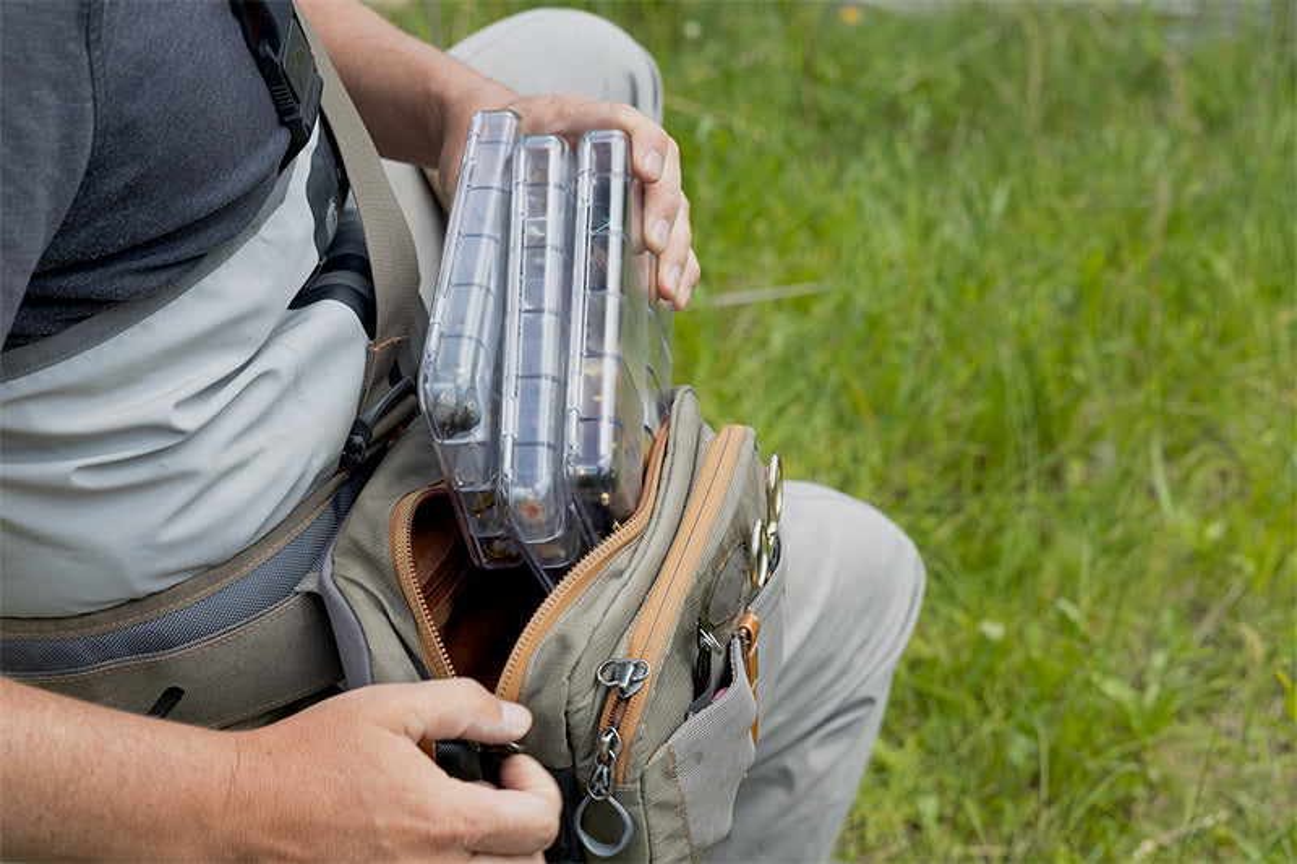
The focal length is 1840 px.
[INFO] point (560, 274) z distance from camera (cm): 77.9
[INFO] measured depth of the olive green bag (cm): 73.7
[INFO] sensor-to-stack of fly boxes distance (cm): 76.2
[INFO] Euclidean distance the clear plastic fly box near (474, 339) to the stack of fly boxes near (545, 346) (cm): 3.3
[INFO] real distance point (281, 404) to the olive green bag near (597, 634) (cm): 16.5
